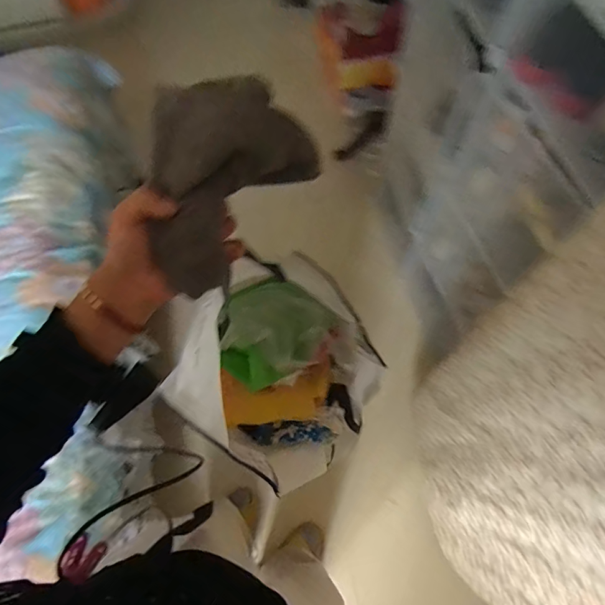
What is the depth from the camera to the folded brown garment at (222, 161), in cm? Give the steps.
Opposite edges: (215, 78), (215, 288)
Physical span across the line of sight: about 17.4 cm
Apparent span = 288 - 78 = 210 px
Focal length: about 400 px
Depth = focal length * physical span / apparent span = 400 * 17.4 / 210 = 33.1 cm
